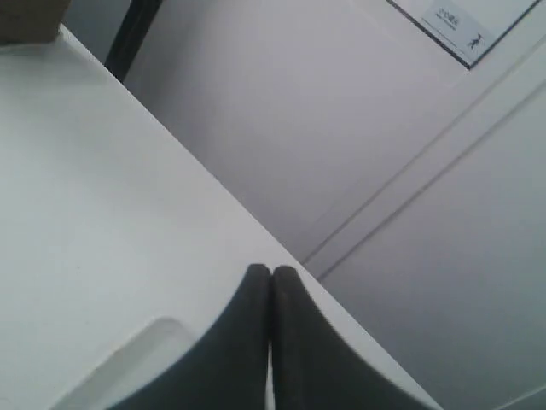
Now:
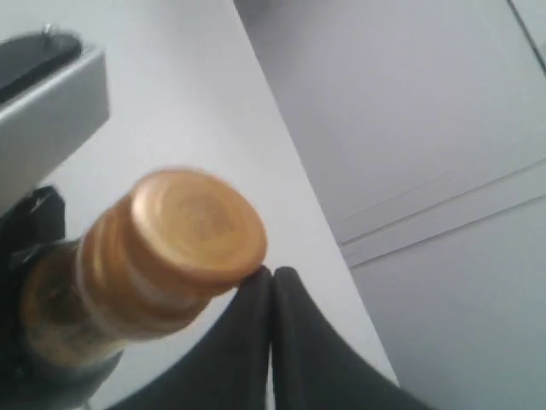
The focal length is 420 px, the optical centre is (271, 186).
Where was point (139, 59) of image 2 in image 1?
[32, 187]
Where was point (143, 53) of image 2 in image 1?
[35, 178]
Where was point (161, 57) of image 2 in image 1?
[54, 173]
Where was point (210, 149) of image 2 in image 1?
[132, 237]
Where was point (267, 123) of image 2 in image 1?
[184, 182]
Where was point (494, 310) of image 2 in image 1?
[460, 255]
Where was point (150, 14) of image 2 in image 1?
[30, 135]
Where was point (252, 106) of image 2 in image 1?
[164, 172]
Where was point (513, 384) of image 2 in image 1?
[502, 314]
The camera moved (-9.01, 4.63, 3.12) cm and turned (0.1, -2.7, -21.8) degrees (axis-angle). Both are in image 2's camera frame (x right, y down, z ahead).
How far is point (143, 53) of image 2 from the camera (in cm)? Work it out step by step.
Match in image 1: (35, 178)
Lens distortion: small
With the camera's turn undone = (35, 178) rotated by (-0.1, 2.7, 21.8) degrees = (79, 98)
Disparity in x = 79 - 143 = -64 px
Pixels from centre = 79 - 271 = -192 px
Depth = (focal length * move right - pixels from centre * move ahead) / disparity = (420 * (-9.01) - (-192) * 3.12) / (-64) = (-3784.2 - (-599.04)) / (-64) = -3185.16 / (-64) = 49.8 cm
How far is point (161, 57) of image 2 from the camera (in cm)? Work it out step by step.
Match in image 1: (54, 173)
Lens distortion: small
With the camera's turn undone = (54, 173) rotated by (-0.1, 2.7, 21.8) degrees = (98, 100)
Disparity in x = 98 - 161 = -63 px
Pixels from centre = 98 - 271 = -173 px
Depth = (focal length * move right - pixels from centre * move ahead) / disparity = (420 * (-9.01) - (-173) * 3.12) / (-63) = (-3784.2 - (-539.76)) / (-63) = -3244.44 / (-63) = 51.5 cm
